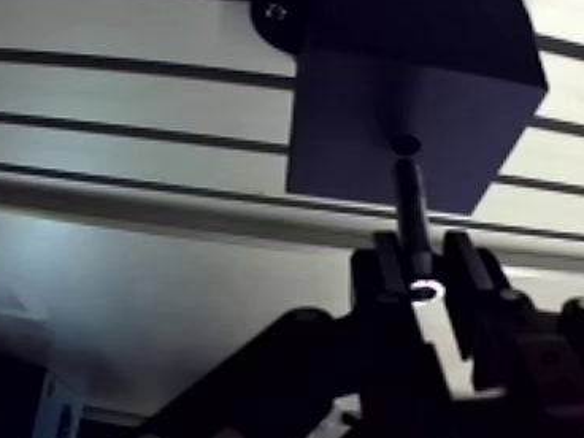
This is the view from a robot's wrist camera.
<question>How far from the dark blue block seen at <413, 64> is the spot at pixel <327, 180> in meters? Number only.</question>
<answer>0.063</answer>
<question>How far from the spot at pixel <361, 53> is the spot at pixel <151, 367> in meters? Number only.</question>
<answer>0.522</answer>
<question>How far from the spot at pixel <53, 365> is the spot at pixel <116, 343> in meters? Number only.</question>
<answer>0.154</answer>
<question>How far from the spot at pixel <151, 343> is the spot at pixel <437, 178> in meters? Number only.</question>
<answer>0.412</answer>
